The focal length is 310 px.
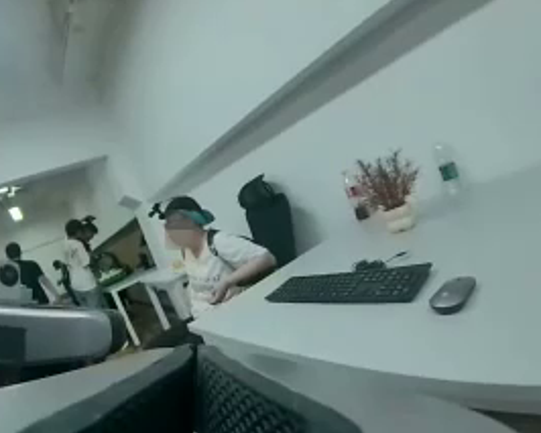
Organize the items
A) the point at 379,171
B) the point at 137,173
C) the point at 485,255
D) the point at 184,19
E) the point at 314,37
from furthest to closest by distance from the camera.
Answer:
the point at 137,173
the point at 184,19
the point at 314,37
the point at 379,171
the point at 485,255

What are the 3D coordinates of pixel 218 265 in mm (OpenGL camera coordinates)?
(-248, -241, -1484)

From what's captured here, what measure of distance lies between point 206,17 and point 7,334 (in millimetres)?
1871

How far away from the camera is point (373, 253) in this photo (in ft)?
3.08

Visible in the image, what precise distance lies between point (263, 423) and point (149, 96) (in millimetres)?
2634

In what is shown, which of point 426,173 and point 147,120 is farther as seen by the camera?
point 147,120

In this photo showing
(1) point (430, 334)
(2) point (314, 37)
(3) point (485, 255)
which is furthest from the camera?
(2) point (314, 37)

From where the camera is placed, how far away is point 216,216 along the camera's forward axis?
243.6 centimetres

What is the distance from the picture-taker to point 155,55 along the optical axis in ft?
6.62

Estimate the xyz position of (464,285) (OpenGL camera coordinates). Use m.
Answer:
(0.330, -0.116, -0.496)

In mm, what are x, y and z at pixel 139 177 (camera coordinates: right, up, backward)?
(-1371, 407, -3021)

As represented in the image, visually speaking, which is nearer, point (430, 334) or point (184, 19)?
point (430, 334)

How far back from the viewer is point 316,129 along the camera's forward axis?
1530 millimetres

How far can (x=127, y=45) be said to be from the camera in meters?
2.25

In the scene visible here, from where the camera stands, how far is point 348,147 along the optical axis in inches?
56.79

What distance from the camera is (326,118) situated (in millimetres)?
1470

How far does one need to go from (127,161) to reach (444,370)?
3.39 m

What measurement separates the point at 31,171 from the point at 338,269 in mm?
3009

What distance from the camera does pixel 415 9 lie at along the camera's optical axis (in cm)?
100.7

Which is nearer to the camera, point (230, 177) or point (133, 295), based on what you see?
point (230, 177)

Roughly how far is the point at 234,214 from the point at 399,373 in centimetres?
192.6

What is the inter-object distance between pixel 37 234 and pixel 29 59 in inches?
98.53

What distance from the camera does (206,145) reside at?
197.2 centimetres
